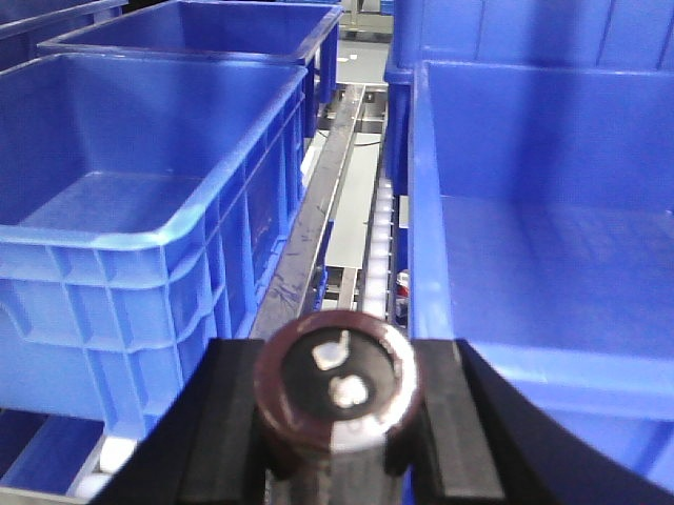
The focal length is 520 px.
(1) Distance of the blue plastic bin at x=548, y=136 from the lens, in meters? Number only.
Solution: 0.589
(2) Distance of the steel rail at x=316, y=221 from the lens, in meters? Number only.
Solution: 0.633
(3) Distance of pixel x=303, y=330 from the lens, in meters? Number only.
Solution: 0.095
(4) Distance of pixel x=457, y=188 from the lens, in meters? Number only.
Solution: 0.639
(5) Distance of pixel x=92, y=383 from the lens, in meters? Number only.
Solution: 0.332
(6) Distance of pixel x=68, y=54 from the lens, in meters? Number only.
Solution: 0.629
